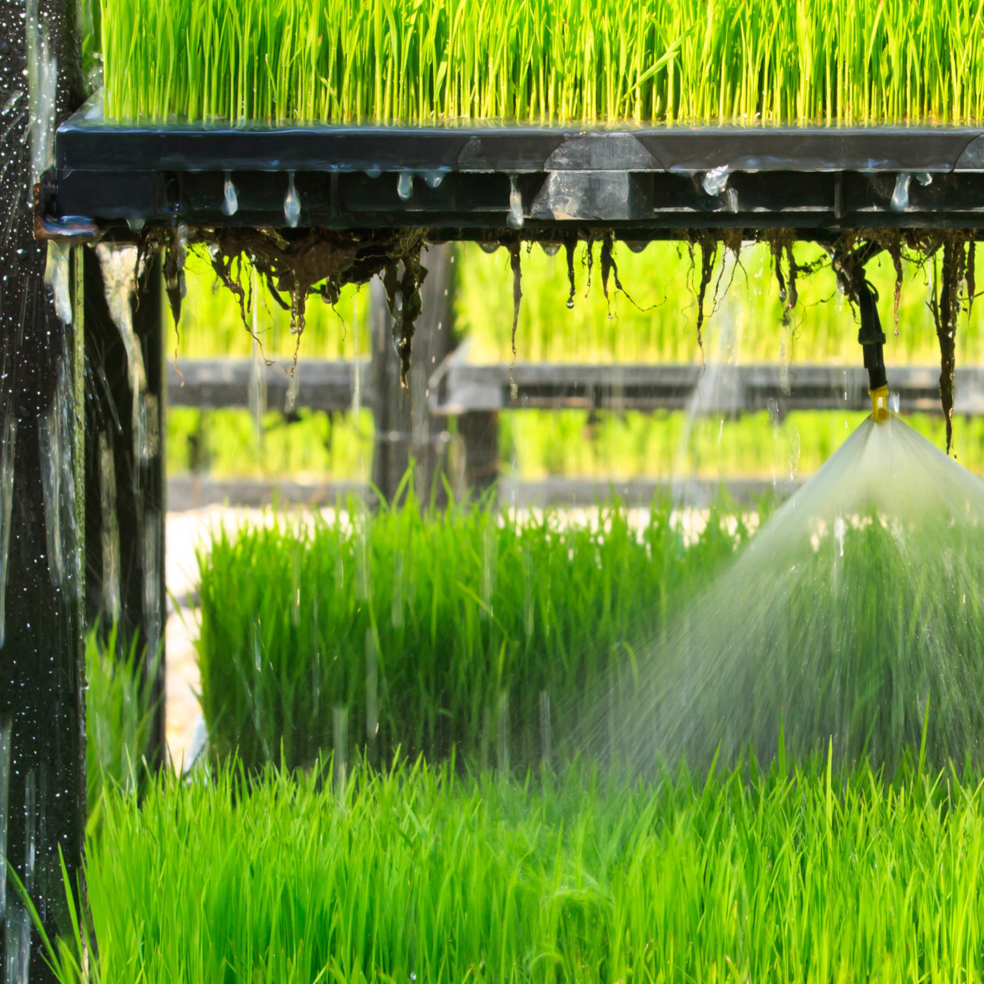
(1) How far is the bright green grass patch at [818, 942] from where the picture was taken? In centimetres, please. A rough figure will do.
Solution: 94
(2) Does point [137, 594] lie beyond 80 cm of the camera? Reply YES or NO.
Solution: YES
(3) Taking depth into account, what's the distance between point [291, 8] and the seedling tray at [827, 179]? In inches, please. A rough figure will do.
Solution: 9
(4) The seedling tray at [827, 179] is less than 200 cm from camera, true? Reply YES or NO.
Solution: YES
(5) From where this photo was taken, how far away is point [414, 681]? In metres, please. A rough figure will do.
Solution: 1.33
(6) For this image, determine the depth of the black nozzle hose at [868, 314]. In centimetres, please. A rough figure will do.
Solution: 103
